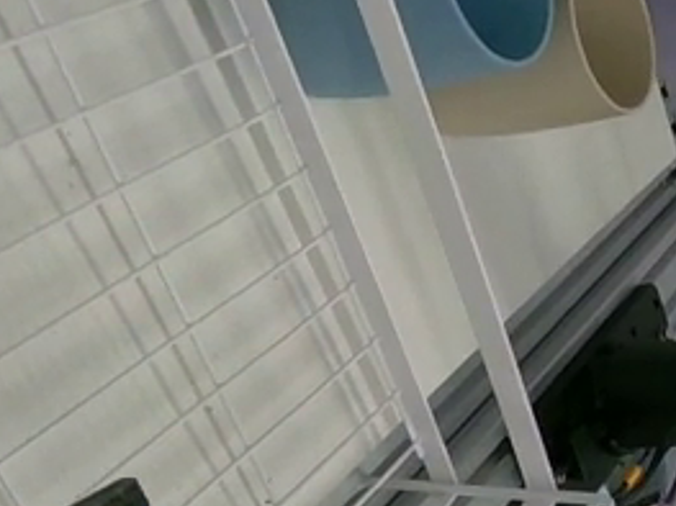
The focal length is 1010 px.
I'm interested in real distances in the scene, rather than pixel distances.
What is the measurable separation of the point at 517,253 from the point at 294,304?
180mm

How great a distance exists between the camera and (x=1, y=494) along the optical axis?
0.33m

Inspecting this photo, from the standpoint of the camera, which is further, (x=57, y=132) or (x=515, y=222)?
(x=515, y=222)

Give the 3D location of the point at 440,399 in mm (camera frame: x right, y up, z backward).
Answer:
(52, -74, -503)

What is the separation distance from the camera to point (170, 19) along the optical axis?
411mm

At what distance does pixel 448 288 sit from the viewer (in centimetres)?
51.4

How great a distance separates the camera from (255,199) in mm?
423

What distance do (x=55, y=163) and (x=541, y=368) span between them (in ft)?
1.01

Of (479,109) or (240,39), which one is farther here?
(479,109)

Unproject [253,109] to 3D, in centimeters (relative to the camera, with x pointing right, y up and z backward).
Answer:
(-3.4, 5.9, -43.6)

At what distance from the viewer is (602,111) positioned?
0.45m

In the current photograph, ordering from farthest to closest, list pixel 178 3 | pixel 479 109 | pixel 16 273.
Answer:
pixel 479 109
pixel 178 3
pixel 16 273

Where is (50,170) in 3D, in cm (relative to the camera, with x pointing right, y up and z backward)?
(-9.7, 2.7, -36.2)

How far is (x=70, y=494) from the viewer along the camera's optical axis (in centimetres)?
34.4

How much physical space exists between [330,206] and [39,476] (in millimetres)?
153

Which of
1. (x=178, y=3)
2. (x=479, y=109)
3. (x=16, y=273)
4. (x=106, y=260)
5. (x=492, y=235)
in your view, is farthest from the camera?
(x=492, y=235)

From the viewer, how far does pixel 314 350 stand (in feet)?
1.44

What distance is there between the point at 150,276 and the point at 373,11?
0.12 meters

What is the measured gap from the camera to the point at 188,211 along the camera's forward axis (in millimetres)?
403

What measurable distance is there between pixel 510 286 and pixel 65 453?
11.28 inches

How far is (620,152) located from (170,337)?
402mm

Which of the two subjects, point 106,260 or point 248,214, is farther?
point 248,214

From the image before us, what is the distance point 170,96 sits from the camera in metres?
0.41
